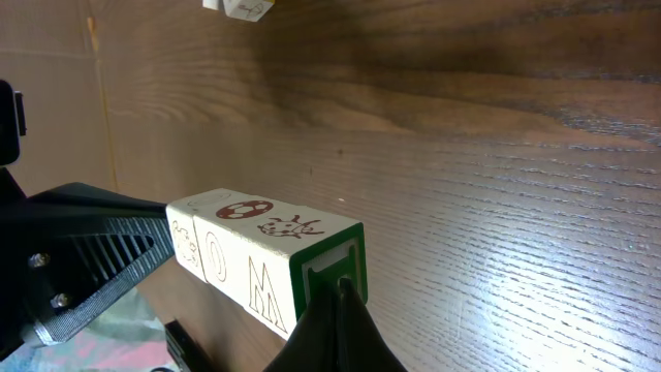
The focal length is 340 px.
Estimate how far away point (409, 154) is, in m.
0.199
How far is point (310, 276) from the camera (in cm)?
9.4
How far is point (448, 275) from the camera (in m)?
0.192
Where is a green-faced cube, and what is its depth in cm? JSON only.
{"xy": [274, 248], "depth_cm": 9.5}
